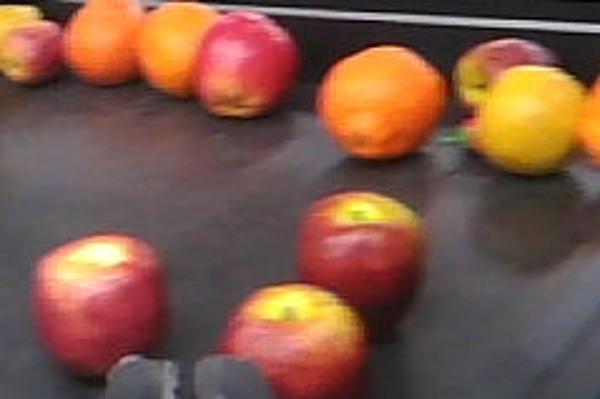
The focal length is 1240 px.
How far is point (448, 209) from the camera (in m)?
0.886
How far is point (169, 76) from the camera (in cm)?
120.0
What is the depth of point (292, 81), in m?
1.135
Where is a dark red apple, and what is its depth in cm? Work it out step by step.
Location: (365, 242)
Edge pixels: (313, 206), (416, 294)
Apparent span = sqrt((416 - 313)**2 + (294 - 206)**2) = 135 px
True span ~ 7.6 cm
Depth = focal length * true span / apparent span = 1240 * 7.6 / 135 = 69.8 cm
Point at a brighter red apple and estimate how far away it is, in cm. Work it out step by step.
Location: (101, 282)
Edge pixels: (100, 234), (100, 375)
Apparent span = 375 - 234 = 141 px
True span ~ 7.9 cm
Depth = focal length * true span / apparent span = 1240 * 7.9 / 141 = 69.5 cm
